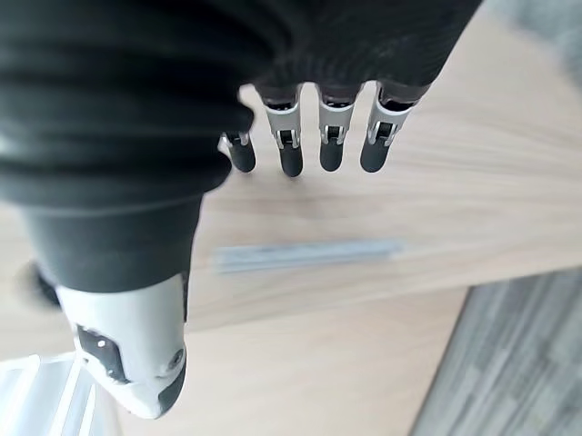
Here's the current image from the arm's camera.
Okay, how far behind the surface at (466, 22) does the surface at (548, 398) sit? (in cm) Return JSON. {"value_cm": 57.1}
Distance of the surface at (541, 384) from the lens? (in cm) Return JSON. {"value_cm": 64.8}
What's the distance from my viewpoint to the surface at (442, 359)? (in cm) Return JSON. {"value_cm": 81.5}
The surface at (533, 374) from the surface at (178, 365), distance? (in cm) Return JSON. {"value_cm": 91.0}
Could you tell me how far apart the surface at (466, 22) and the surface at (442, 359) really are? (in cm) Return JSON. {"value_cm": 95.4}
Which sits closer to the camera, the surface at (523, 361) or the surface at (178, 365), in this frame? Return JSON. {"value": "surface at (178, 365)"}
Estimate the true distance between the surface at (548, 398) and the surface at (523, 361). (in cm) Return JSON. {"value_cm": 8.6}
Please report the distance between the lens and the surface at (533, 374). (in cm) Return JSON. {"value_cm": 66.4}
